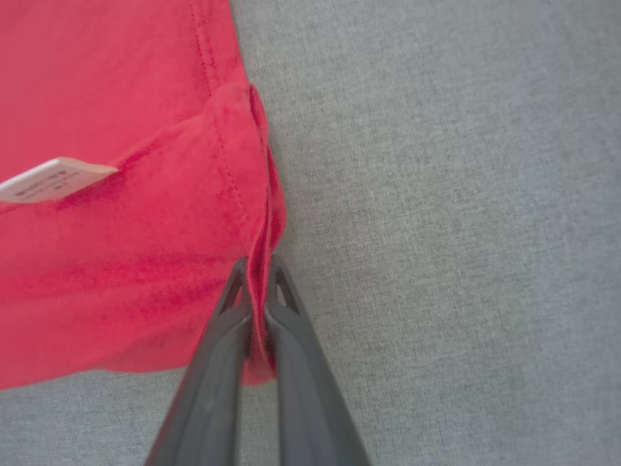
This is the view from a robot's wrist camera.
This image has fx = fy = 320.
Depth check: is the spot at pixel <165, 119> in front of the spot at pixel <349, 363> from the camera's point of view?
No.

Depth check: is the spot at pixel <71, 41> in front of the spot at pixel <450, 294> from the camera's point of view?
No.

Please report the distance between the lens and the spot at pixel <28, 58>. A rough figure will do.
15 centimeters.

What is the Euclidean distance between the spot at pixel <71, 41> and the spot at pixel <399, 130>? A rough figure will do.
17 centimeters.

What's the z-distance of the spot at pixel <399, 130> from the camera? A rough figure will do.
14 centimeters.

What's the distance between the spot at pixel <28, 58> and the spot at pixel <209, 72>? A rough figure will do.
10 centimeters.

How far is it from the spot at pixel <165, 119> over to the spot at pixel <450, 294>? A rough figure will do.
15 centimeters.

